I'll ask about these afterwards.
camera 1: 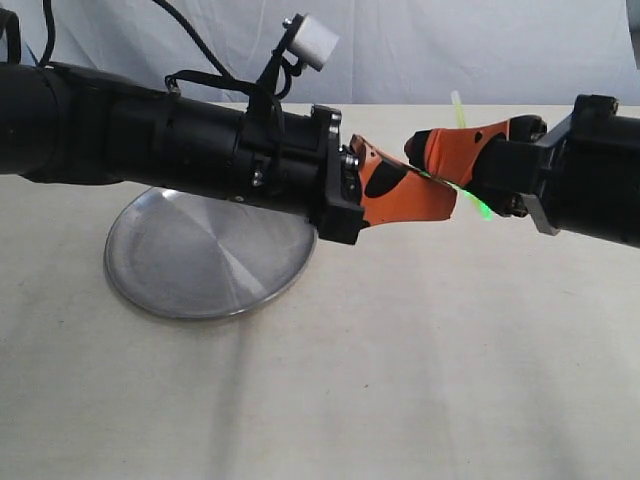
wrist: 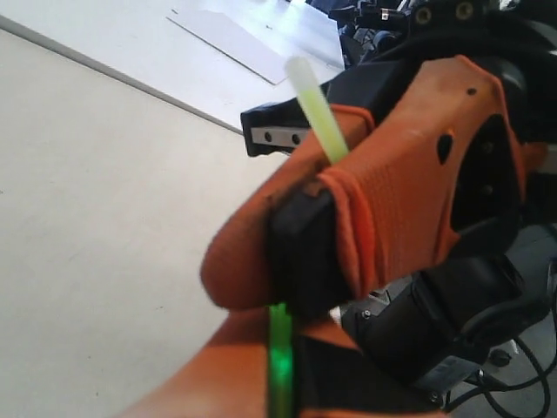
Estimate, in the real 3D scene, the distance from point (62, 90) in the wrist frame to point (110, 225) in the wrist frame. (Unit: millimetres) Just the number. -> 212
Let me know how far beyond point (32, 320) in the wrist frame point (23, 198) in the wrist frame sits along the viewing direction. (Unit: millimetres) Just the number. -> 72
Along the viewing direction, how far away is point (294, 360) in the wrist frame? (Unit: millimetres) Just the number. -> 77
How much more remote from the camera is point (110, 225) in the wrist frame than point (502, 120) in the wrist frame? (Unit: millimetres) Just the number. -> 280
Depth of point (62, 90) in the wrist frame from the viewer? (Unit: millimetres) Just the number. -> 519
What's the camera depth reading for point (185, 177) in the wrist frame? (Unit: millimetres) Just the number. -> 511
